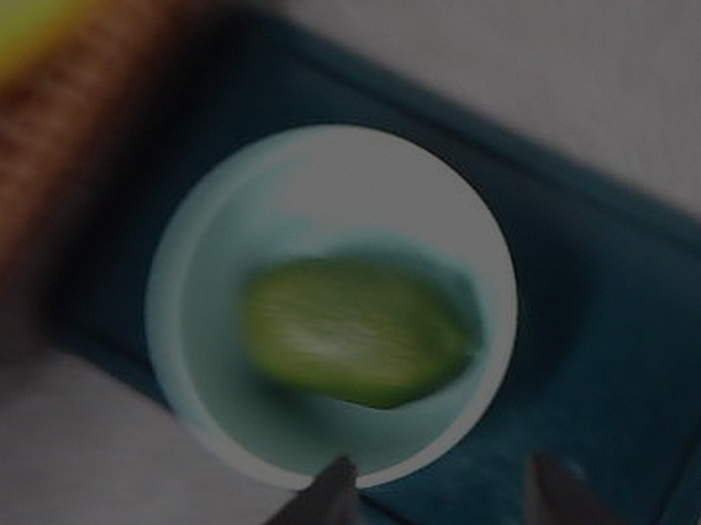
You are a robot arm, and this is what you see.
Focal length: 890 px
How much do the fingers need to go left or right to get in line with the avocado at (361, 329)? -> left: 26 mm
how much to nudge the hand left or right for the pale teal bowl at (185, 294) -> left: 87 mm
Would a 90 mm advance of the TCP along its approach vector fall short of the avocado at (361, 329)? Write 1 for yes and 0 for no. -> 1
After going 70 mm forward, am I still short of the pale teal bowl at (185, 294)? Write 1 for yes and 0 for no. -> 1
